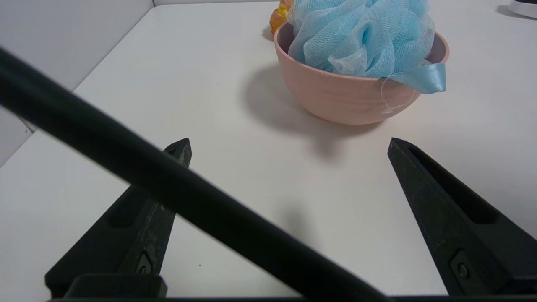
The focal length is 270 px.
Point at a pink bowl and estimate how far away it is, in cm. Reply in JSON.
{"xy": [342, 97], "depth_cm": 20.5}
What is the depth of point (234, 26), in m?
0.466
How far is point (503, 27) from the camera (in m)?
0.427
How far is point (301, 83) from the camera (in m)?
0.217
